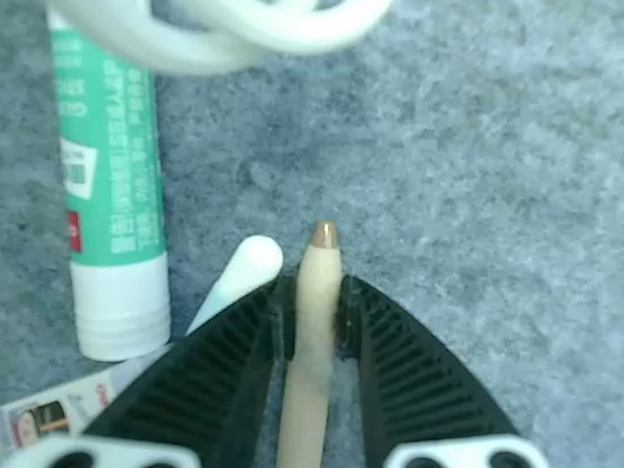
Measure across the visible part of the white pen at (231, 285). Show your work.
Physical size ≈ 3.0 cm
Edges: (186, 331), (275, 242)
Size in the image = √((275 - 186)² + (331 - 242)²) = 126 px
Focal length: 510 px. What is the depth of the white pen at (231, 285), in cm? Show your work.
Depth = focal length × physical size / size in the image = 510 × 3.0 / 126 = 12.1 cm
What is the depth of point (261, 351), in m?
0.103
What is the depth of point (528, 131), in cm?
11.4
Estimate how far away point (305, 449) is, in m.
0.124
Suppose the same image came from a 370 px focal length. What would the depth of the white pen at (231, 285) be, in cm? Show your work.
Depth = focal length × physical size / size in the image = 370 × 3.0 / 126 = 8.8 cm
